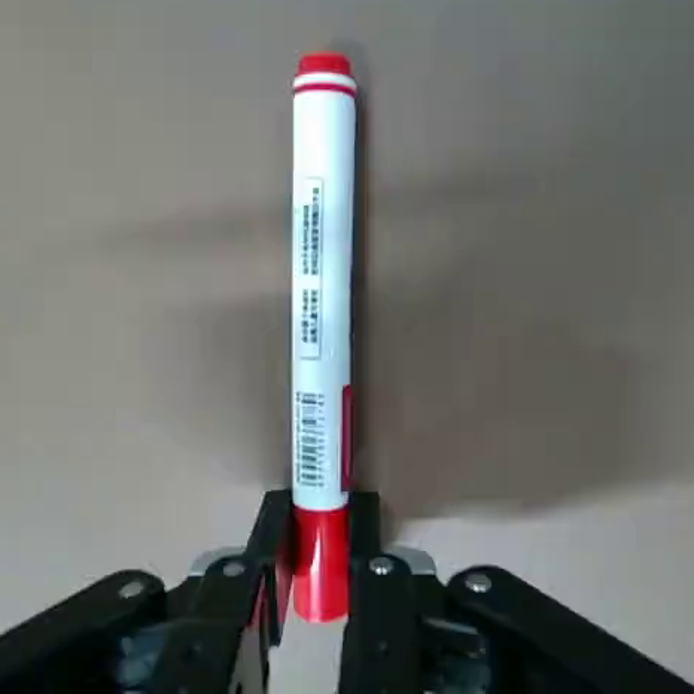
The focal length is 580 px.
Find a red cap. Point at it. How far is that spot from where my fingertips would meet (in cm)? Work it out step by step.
Where the fingertips would meet: at (324, 541), depth: about 15.6 cm
Red cap: at (319, 530), depth: about 14.0 cm
Forward = object depth - fingertip depth = 14.0 - 15.6 = -1.6 cm
Right of the fingertips: about 0.0 cm
Down from the fingertips: about -0.8 cm
Total distance = sqrt(forward^2 + right^2 + down^2) = sqrt((-1.6)^2 + 0.0^2 + (-0.8)^2) = 1.8 cm
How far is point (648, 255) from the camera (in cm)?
13.9
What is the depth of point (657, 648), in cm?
14.4
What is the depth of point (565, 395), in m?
0.145
